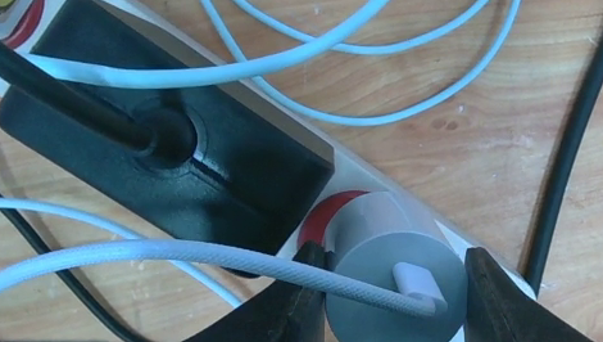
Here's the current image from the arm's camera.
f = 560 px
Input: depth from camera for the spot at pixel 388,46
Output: 19.5 cm
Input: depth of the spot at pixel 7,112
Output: 11.7 cm
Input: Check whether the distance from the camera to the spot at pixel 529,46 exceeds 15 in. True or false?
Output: false
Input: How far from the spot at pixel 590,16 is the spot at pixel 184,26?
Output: 14.8 cm
